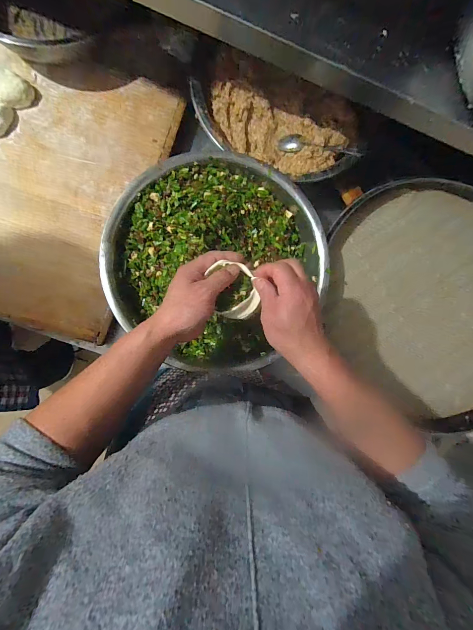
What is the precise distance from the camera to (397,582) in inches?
7.72

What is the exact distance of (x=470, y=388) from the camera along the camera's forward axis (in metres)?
0.618

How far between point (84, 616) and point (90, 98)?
2.547ft

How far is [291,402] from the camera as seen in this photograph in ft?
1.248

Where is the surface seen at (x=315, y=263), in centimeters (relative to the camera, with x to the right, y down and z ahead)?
(15.0, -9.8, 56.1)

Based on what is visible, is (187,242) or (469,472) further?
(469,472)

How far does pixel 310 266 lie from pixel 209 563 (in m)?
0.485

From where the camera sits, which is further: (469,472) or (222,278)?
(469,472)

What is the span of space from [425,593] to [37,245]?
72.1cm

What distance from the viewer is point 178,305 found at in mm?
361

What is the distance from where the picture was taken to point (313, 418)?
1.155 ft

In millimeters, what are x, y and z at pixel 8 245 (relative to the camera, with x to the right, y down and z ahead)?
(-440, -135, 580)

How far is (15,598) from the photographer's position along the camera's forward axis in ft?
0.545

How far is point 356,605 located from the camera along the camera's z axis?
0.183m

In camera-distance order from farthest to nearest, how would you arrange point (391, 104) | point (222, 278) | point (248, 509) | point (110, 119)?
point (110, 119) → point (391, 104) → point (222, 278) → point (248, 509)

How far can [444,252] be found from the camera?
0.635 metres

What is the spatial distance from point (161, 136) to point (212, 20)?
0.679ft

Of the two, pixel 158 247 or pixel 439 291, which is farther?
pixel 439 291

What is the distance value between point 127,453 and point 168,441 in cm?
3.8

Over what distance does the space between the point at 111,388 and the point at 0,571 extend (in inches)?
7.07

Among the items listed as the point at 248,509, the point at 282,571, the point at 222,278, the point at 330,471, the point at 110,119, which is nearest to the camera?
the point at 282,571

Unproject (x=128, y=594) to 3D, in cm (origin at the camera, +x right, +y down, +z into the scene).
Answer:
(-6.3, 16.4, 17.4)

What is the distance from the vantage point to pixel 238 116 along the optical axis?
0.589m
